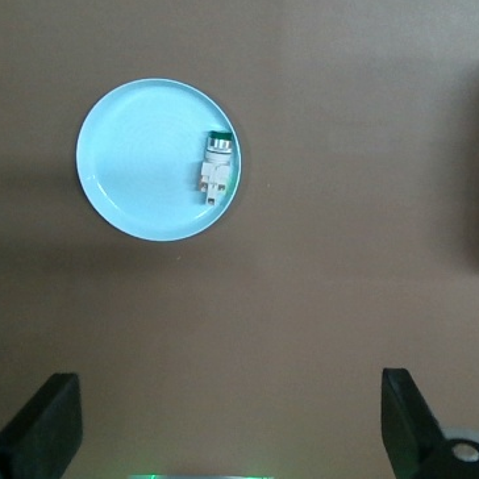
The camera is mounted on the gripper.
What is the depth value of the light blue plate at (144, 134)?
580 mm

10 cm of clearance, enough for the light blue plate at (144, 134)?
nope

